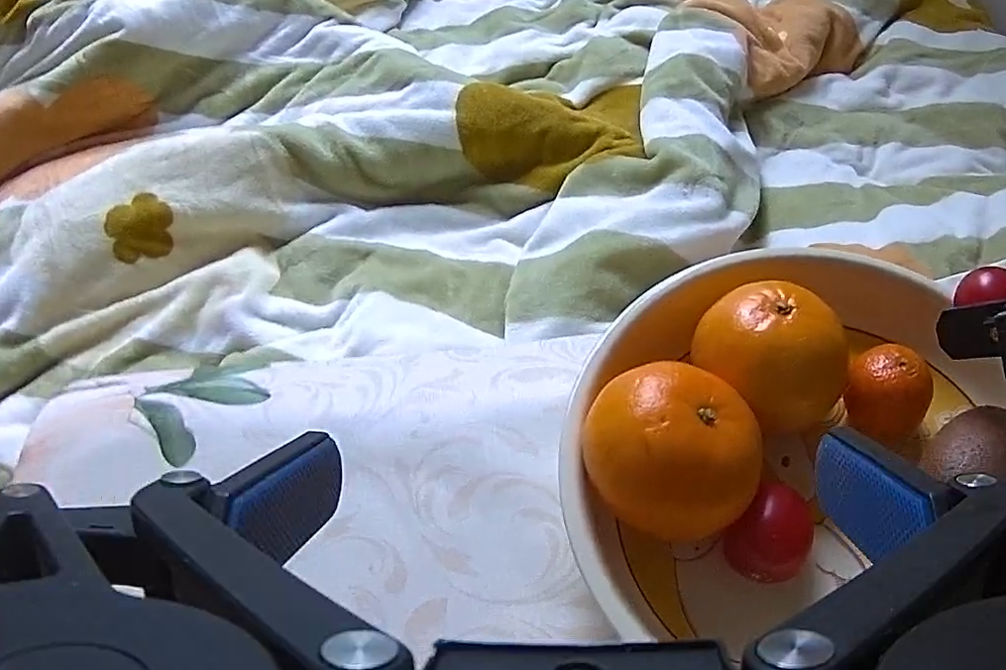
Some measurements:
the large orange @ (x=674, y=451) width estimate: 0.056 metres
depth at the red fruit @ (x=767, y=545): 0.214 metres
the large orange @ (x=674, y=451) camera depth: 0.204 metres
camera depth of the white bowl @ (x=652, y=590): 0.219 metres
